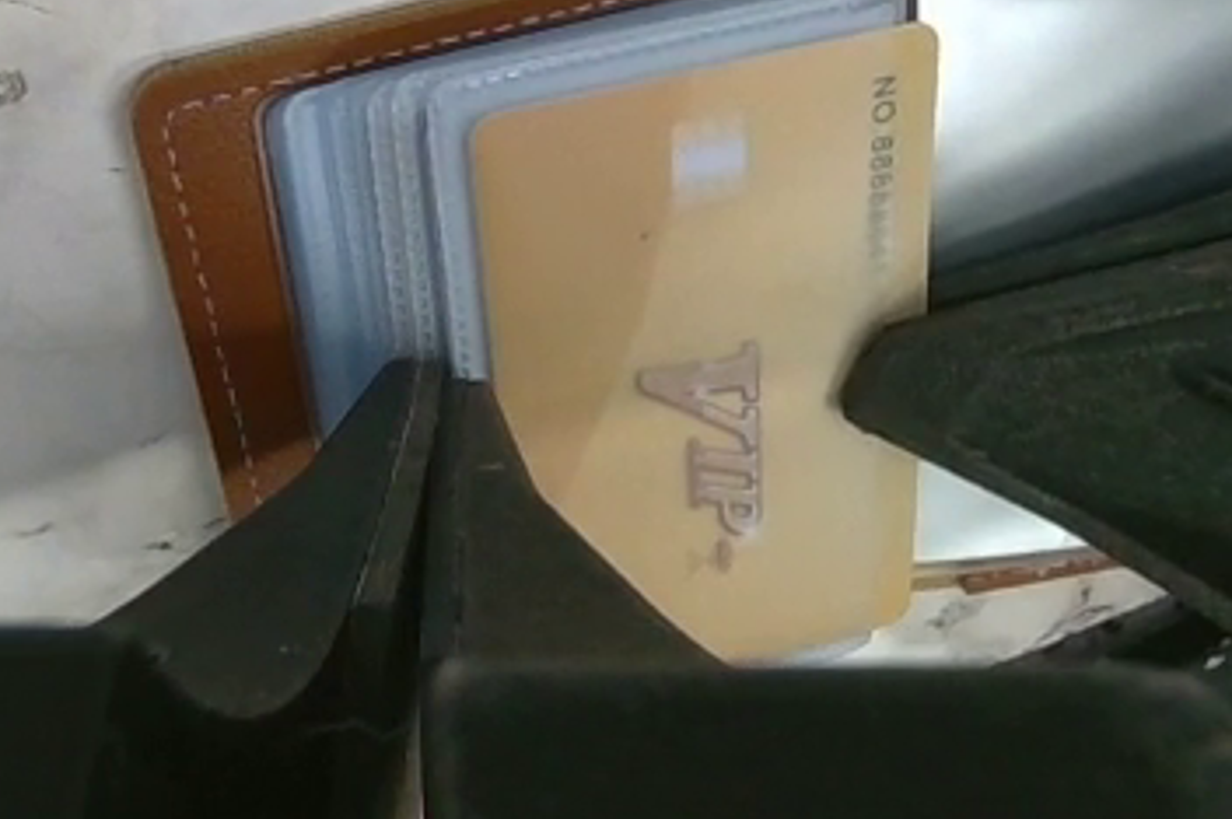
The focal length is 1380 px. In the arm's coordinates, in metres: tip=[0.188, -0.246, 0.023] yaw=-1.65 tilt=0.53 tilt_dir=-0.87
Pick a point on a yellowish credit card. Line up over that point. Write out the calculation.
Yellowish credit card: at (705, 330)
Going straight down, the gripper lands at: (386, 349)
Offset right in the image ≈ 0.033 m
Offset up in the image ≈ 0.004 m
Image right, in the arm's axes = (cos(yaw), sin(yaw)) = (cos(-1.65), sin(-1.65)) = (-0.079, -0.997)
Image up, in the arm's axes = (-sin(yaw), cos(yaw)) = (0.997, -0.079)
Move = offset right × image right + offset up × image up = 0.033 × (-0.079, -0.997) + 0.004 × (0.997, -0.079) = (0.001, -0.033) m
Goal = tip + move = (0.188, -0.246) + (0.001, -0.033) = (0.189, -0.279) m
Length of the move = √(0.001² + (-0.033)²) = 0.033 m
Lined up already (within 0.02 m)? 0.033 ≥ 0.02, so no
